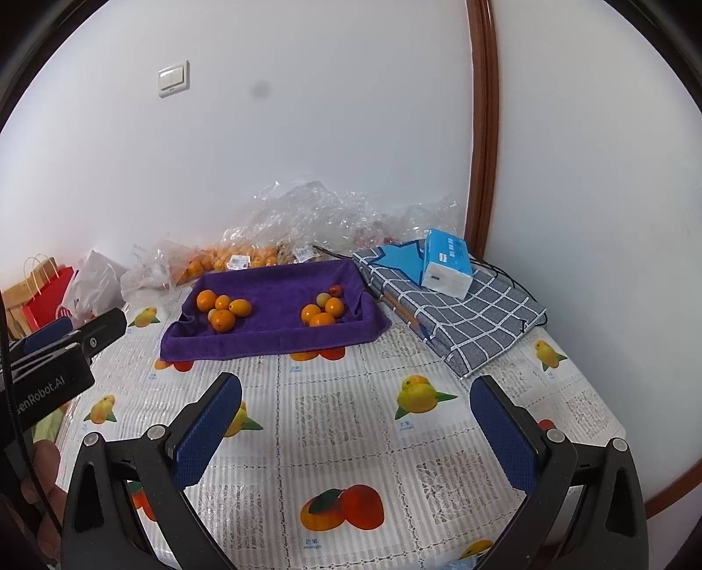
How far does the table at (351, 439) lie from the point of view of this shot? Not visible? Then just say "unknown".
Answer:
roughly 0.280 m
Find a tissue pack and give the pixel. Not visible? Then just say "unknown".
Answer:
(448, 263)
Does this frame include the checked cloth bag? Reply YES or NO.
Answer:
YES
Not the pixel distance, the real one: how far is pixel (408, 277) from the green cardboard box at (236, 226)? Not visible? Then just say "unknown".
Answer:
unknown
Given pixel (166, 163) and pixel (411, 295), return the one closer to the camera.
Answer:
pixel (411, 295)
